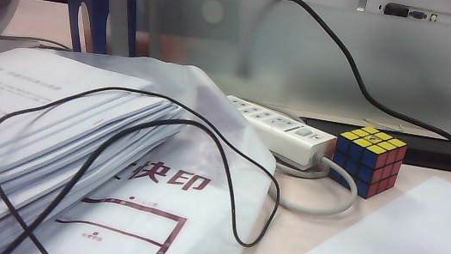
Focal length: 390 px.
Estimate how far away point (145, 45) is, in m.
0.616
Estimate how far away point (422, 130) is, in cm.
65.2
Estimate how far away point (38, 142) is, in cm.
30.2
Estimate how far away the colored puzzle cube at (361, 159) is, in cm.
45.6
